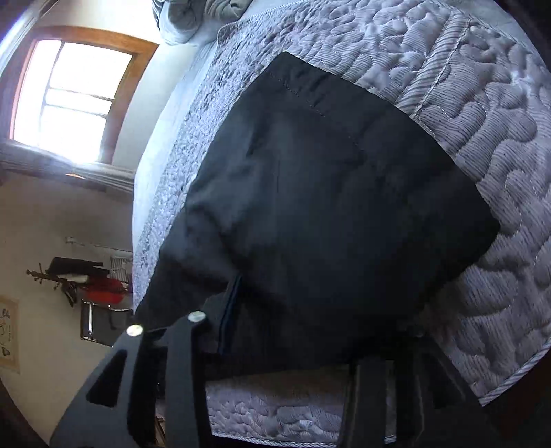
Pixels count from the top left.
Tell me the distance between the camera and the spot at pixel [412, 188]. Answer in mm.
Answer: 85
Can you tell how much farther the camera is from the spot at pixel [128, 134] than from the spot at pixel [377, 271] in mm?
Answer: 1515
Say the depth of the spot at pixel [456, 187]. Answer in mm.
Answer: 70
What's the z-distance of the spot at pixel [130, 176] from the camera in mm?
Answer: 1778
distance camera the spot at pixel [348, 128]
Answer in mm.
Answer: 115
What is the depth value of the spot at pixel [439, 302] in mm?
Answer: 82
